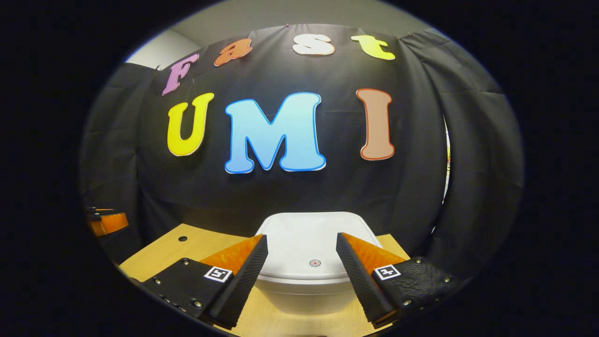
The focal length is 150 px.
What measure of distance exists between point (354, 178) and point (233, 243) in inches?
24.28

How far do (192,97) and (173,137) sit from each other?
0.24 m

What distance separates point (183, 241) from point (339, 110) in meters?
0.97

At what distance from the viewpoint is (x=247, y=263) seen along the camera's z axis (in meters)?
0.08

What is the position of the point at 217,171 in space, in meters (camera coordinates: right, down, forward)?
(-0.332, -0.005, 0.544)

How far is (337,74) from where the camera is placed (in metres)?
0.46

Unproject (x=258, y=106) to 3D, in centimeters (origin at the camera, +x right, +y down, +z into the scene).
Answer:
(-15.3, -27.6, 48.4)

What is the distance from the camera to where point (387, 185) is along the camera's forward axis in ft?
1.80

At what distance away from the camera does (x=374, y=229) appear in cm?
59.2

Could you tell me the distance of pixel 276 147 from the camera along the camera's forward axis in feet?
1.66

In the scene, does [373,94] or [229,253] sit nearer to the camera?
[229,253]

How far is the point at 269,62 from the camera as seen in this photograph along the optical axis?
0.47 metres

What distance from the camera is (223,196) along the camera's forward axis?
56.5cm

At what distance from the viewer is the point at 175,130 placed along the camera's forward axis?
50.2cm

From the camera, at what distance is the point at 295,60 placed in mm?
462

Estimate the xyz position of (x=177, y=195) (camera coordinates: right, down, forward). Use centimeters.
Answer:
(-63.8, 13.7, 58.0)

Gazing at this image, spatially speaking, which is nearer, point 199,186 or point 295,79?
point 295,79

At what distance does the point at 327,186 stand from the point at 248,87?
1.771ft

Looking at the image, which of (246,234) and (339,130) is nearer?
(339,130)

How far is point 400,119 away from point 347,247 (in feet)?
2.06

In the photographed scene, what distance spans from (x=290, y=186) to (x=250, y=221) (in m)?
0.26
